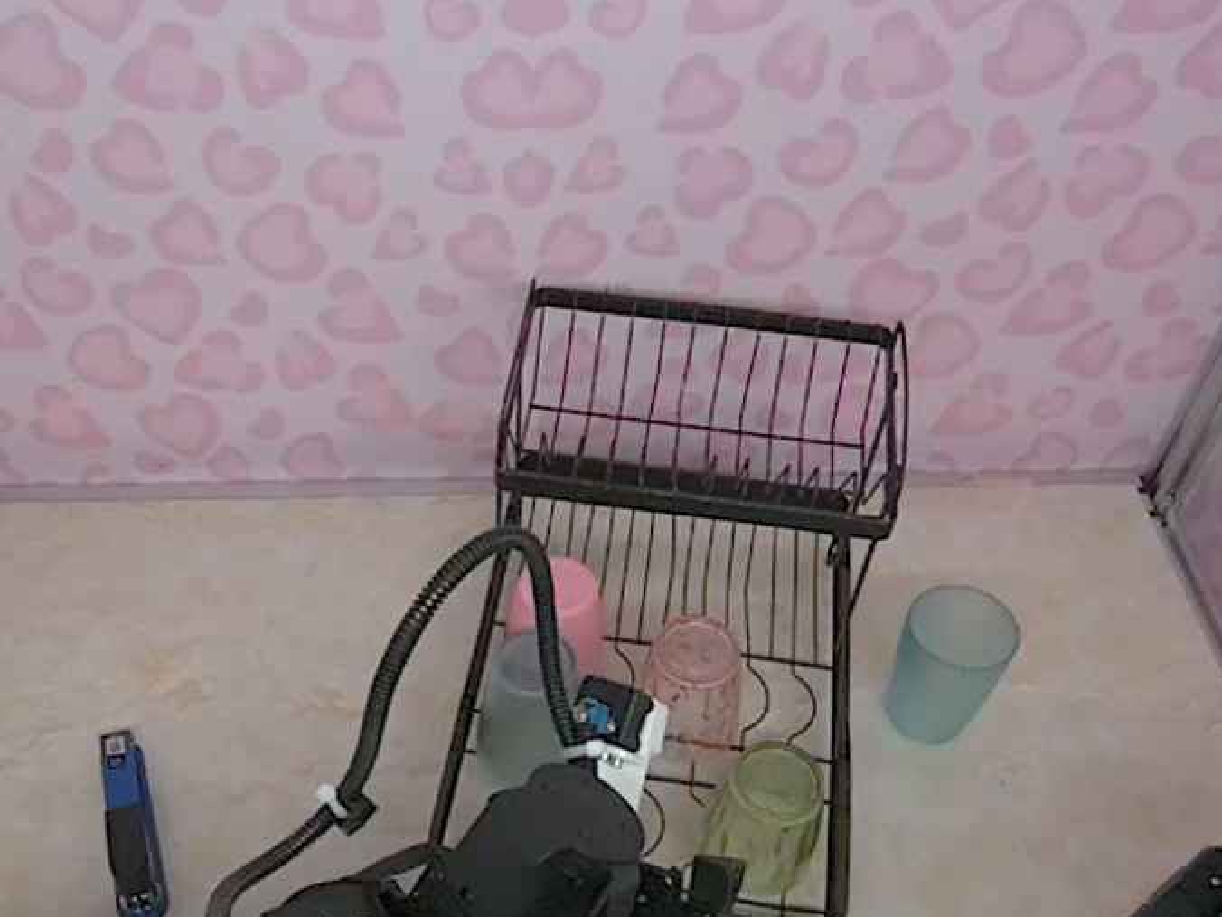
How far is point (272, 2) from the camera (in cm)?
93.2
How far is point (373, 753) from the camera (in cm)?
60.0
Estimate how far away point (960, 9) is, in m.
0.94
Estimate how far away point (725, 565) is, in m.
1.14
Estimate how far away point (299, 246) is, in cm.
108.1
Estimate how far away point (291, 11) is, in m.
0.94
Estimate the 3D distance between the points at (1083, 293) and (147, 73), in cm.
76.4
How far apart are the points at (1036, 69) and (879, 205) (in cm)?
14.1
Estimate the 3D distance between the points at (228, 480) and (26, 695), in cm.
28.5
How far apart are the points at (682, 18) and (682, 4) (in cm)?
0.9
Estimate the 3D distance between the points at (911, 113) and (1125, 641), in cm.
46.9
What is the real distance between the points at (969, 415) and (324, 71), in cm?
64.2
